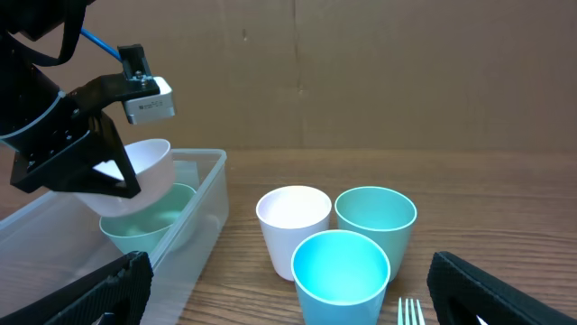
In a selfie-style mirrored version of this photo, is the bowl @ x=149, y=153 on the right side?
yes

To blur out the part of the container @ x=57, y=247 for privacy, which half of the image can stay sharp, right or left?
right

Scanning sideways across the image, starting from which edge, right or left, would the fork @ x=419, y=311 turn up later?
left

